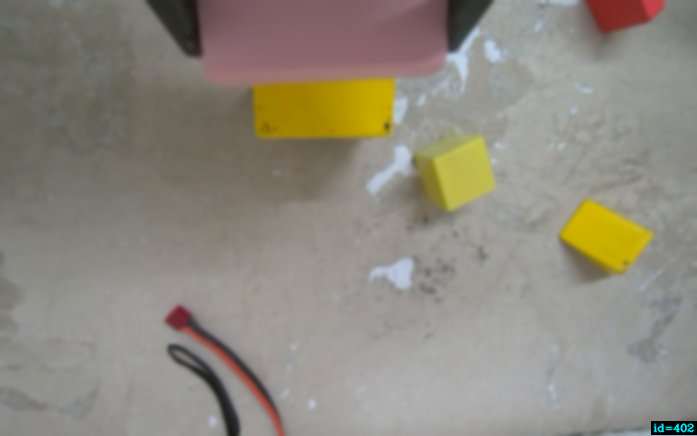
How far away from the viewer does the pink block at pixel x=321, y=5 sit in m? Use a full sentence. From the lens, the pink block at pixel x=321, y=5 is about 0.091 meters away.
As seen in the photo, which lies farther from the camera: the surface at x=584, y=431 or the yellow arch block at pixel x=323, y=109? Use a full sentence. Between the surface at x=584, y=431 and the yellow arch block at pixel x=323, y=109, the greater distance from the camera belongs to the surface at x=584, y=431.
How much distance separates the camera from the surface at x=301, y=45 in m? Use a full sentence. The camera sees the surface at x=301, y=45 at a depth of 0.092 meters.
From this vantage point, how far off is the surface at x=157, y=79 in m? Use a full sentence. The surface at x=157, y=79 appears at a camera distance of 0.187 meters.
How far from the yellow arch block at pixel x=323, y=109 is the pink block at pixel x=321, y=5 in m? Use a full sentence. Taking depth into account, the pink block at pixel x=321, y=5 and the yellow arch block at pixel x=323, y=109 are 0.058 meters apart.
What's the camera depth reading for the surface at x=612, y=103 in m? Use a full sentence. The surface at x=612, y=103 appears at a camera distance of 0.238 meters.
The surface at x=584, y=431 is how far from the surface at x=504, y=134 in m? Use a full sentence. The distance separating the surface at x=504, y=134 and the surface at x=584, y=431 is roughly 0.257 meters.
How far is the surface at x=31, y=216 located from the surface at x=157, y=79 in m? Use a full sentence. The distance of the surface at x=31, y=216 from the surface at x=157, y=79 is about 0.104 meters.
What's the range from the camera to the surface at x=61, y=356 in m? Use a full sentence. From the lens, the surface at x=61, y=356 is about 0.214 meters away.
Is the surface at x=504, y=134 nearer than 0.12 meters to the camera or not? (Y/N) N
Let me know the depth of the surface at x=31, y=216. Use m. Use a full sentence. The surface at x=31, y=216 sits 0.191 meters from the camera.
